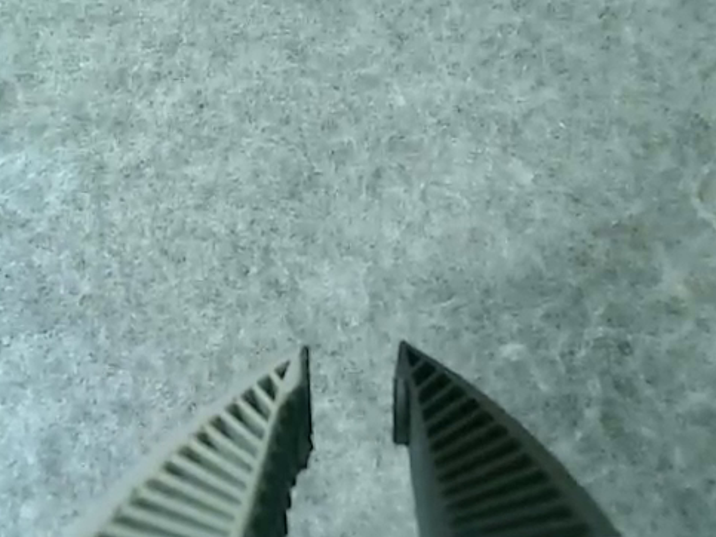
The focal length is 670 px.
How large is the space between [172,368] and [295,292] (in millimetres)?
42

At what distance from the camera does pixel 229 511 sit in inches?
3.44

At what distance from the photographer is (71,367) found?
20.3 cm

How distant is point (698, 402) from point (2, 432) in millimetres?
200

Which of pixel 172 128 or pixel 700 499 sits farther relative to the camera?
pixel 172 128

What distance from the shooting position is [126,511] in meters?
0.087

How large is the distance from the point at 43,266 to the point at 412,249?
0.371 feet

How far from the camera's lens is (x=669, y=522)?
17.6 centimetres

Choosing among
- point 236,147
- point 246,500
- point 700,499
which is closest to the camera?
point 246,500

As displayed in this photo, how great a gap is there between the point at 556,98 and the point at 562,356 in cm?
7.9

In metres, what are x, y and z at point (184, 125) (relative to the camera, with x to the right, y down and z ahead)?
(-0.055, -0.045, 0.214)

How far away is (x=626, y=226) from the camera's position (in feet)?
0.637

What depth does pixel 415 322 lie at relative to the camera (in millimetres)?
195

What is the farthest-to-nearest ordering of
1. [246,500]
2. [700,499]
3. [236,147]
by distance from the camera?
[236,147], [700,499], [246,500]

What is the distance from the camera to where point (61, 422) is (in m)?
0.200

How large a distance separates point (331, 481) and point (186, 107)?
123 millimetres

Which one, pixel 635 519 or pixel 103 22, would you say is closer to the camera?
pixel 635 519

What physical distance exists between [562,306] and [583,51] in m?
0.081

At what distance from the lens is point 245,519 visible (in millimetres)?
86

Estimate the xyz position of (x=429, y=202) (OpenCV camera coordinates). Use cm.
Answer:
(2.2, -2.0, 20.2)

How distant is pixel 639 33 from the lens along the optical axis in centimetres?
20.5

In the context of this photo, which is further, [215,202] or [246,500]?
[215,202]

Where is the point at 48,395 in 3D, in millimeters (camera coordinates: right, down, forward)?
(-92, 38, 203)
